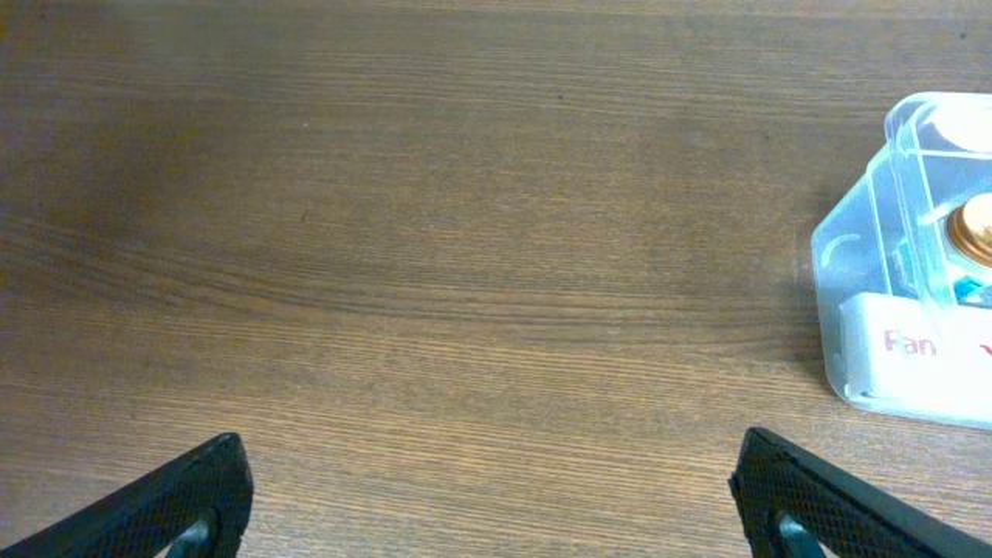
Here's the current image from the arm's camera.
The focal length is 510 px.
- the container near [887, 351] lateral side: right
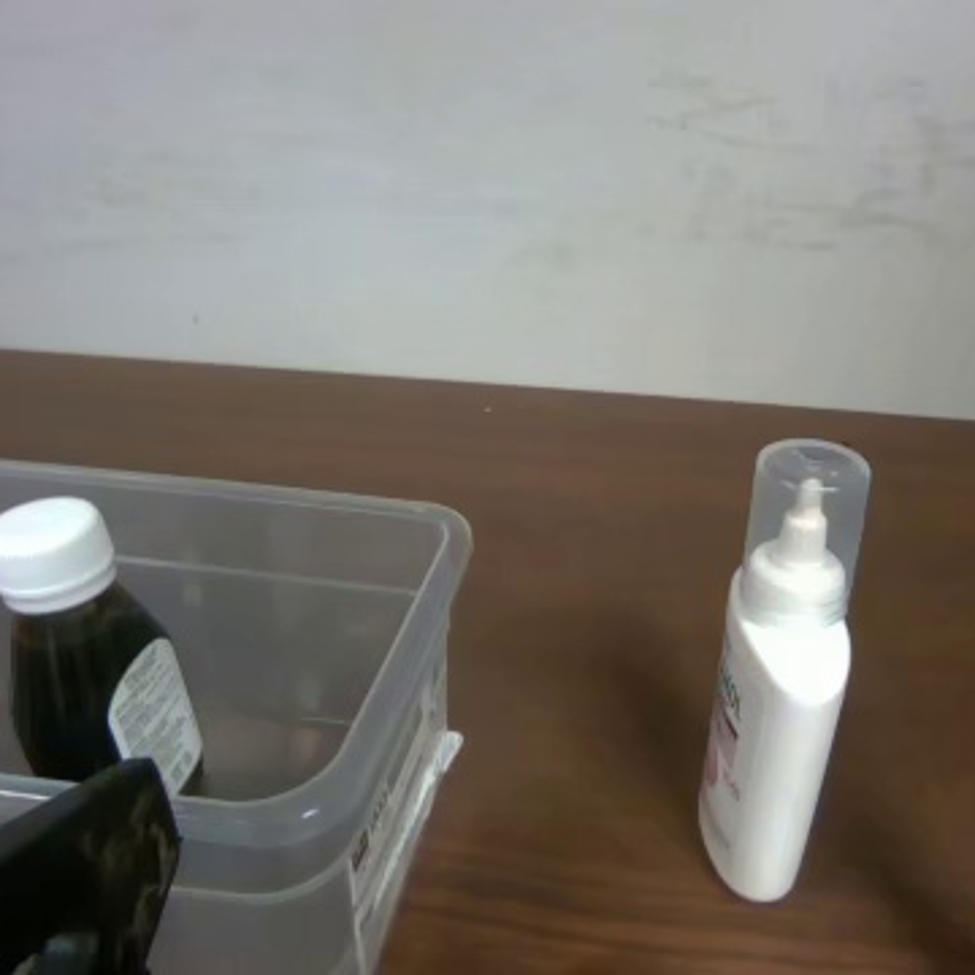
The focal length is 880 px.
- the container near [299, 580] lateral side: left
